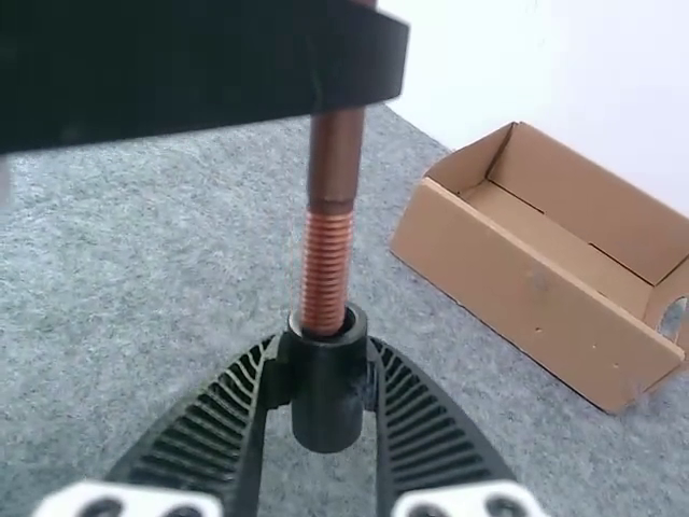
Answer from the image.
Operator: whats closer to the camera the black sleeve at x=325, y=377 or the box at x=538, y=275
(a) the box
(b) the black sleeve
Robot: b
Operator: whats closer to the camera the spot at x=304, y=95 or the spot at x=638, y=417
(a) the spot at x=638, y=417
(b) the spot at x=304, y=95
Robot: b
Operator: whats closer to the camera the spot at x=599, y=198 or the spot at x=293, y=24
(a) the spot at x=599, y=198
(b) the spot at x=293, y=24
Robot: b
Operator: whats closer to the camera the spot at x=566, y=232 or the spot at x=155, y=126
(a) the spot at x=566, y=232
(b) the spot at x=155, y=126
Robot: b
